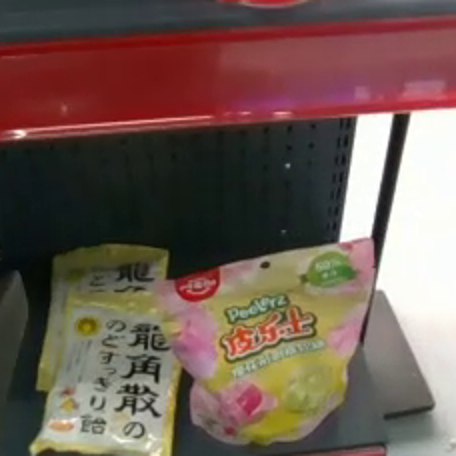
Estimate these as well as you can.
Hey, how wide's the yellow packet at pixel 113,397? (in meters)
0.117 meters
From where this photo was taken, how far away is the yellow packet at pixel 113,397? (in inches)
25.1 inches
